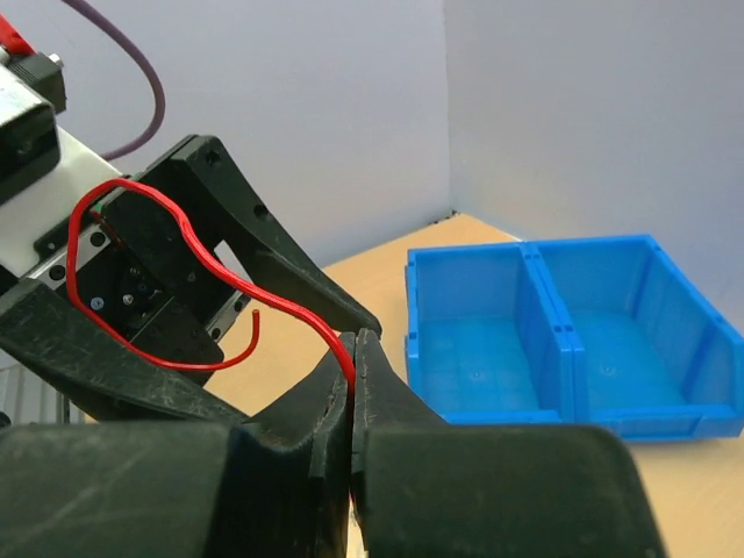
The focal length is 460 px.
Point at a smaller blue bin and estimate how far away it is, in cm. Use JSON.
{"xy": [489, 353], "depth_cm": 57.5}
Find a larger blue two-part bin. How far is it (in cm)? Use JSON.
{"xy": [657, 357], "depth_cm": 53.4}
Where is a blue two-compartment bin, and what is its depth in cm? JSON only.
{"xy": [589, 330], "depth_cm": 58.7}
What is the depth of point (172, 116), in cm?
63.3
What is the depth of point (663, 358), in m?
0.52
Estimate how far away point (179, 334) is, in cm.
21.9
